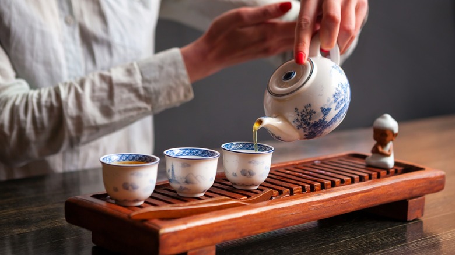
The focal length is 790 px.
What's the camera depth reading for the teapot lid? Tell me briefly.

The depth of the teapot lid is 0.887 m.

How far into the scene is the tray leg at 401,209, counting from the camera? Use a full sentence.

The estimated depth of the tray leg at 401,209 from the camera is 0.918 m.

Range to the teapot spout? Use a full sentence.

The camera is separated from the teapot spout by 0.881 m.

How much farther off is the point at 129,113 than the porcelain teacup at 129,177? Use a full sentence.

The point at 129,113 sits deeper in the scene than the porcelain teacup at 129,177, by 0.397 m.

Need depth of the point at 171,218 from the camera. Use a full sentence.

Along the camera's viewing axis, the point at 171,218 is 0.757 m out.

